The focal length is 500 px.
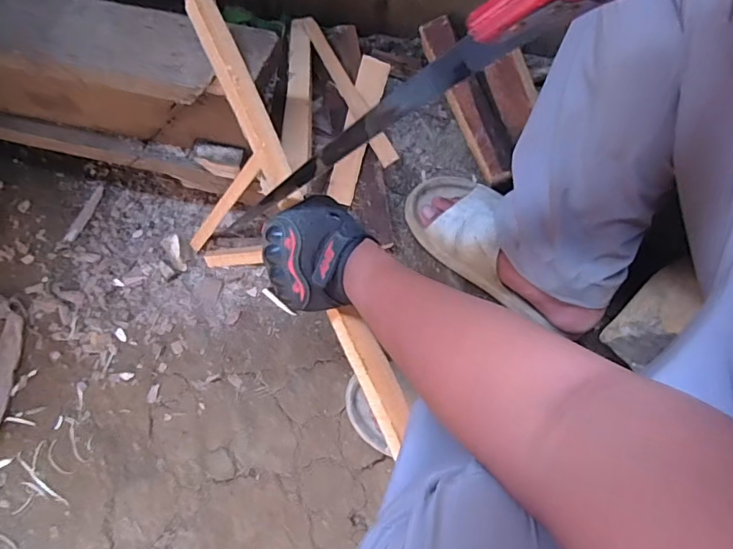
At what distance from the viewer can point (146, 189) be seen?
29.62 inches

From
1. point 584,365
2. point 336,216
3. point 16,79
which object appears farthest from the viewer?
point 16,79

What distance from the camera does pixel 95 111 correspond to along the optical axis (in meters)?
0.64

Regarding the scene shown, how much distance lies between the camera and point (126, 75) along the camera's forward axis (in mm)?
527

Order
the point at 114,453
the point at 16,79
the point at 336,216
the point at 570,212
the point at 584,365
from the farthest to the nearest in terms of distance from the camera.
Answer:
the point at 114,453 → the point at 16,79 → the point at 570,212 → the point at 336,216 → the point at 584,365

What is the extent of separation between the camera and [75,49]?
53.9 cm

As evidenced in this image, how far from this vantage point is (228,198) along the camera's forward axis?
0.64 meters

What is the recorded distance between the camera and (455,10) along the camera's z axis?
69.8 centimetres

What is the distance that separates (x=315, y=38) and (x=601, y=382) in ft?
2.12

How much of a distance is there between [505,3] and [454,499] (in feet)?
0.89

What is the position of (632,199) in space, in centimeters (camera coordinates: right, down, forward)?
(26.9, -7.6, 50.7)

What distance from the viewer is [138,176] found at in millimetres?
755

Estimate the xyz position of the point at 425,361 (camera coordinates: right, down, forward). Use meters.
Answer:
(0.037, 0.055, 0.319)

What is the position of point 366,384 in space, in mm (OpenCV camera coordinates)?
(0, 113, 516)

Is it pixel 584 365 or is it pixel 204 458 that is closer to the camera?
pixel 584 365

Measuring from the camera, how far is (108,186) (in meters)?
0.75

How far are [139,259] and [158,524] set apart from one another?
1.177ft

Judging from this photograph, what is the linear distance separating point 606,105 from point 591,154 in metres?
0.05

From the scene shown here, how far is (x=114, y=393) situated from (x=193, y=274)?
195mm

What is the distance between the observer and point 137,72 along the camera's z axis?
52.6cm

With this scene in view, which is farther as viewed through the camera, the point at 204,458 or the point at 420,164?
the point at 420,164

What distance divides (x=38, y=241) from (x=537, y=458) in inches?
29.56

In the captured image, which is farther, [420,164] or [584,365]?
[420,164]
